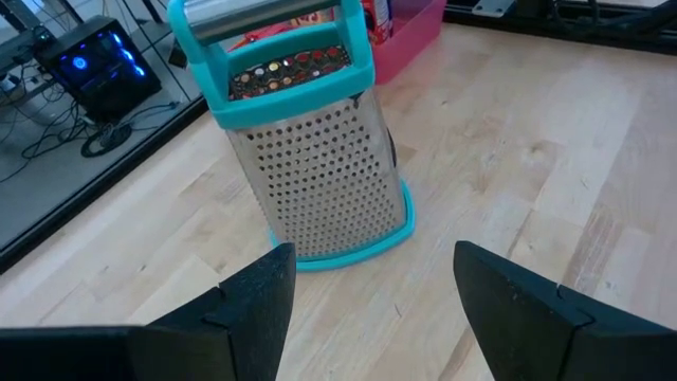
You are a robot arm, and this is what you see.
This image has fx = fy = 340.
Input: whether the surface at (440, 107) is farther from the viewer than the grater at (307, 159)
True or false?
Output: true
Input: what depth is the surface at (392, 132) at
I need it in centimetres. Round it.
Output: 44 centimetres or so.
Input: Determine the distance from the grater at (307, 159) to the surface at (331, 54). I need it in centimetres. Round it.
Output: About 7 centimetres.
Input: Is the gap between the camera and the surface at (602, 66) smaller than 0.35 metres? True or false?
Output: false
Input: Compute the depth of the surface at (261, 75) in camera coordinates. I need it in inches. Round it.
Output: About 10 inches.
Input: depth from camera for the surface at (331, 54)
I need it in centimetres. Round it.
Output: About 24 centimetres from the camera.
